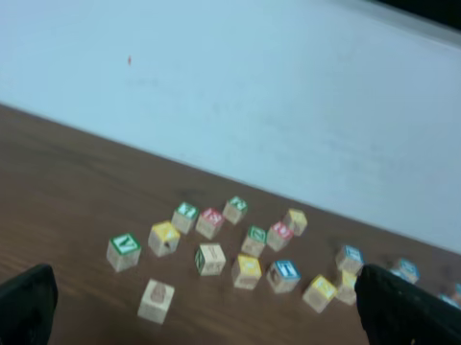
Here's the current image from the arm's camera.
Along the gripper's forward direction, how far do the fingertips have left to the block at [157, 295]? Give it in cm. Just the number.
17.7
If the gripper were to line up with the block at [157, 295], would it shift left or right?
left
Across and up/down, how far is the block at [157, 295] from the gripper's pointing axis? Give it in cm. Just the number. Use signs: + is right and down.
(-5.0, 20.0)
